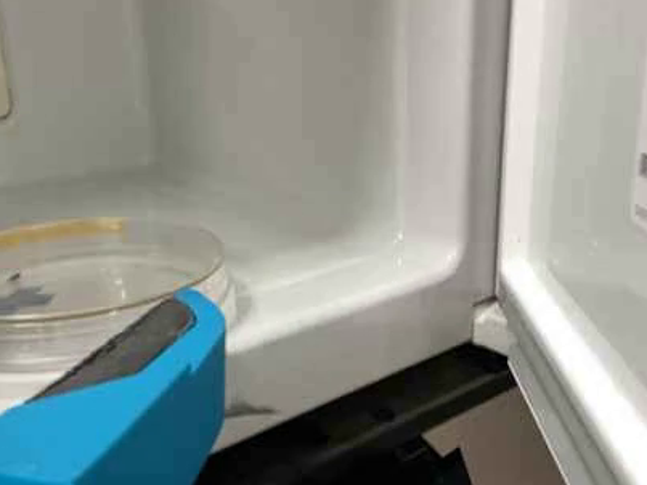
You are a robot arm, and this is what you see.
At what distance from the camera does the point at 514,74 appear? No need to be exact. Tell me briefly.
I'd say 0.22 meters.
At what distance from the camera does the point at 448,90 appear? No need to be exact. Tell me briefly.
I'd say 0.25 meters.
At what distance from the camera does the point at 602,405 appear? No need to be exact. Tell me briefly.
I'd say 0.16 meters.
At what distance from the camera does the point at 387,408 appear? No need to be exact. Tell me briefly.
I'd say 0.27 meters.
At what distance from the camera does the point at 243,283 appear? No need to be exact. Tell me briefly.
I'd say 0.26 meters.
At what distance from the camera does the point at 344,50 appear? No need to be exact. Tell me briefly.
I'd say 0.29 meters.
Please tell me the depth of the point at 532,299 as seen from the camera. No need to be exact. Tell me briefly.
Its depth is about 0.21 meters.
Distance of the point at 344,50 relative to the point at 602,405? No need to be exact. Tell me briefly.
That's roughly 0.18 meters.
